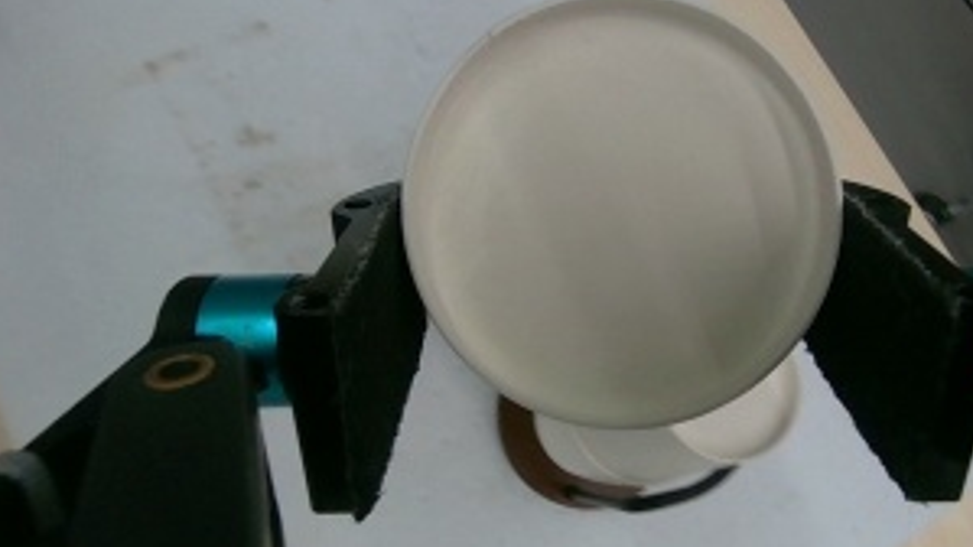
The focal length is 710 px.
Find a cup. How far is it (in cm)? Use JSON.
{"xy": [623, 271], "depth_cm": 9.9}
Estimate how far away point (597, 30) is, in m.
0.099
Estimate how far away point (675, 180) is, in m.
0.099
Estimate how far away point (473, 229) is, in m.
0.099
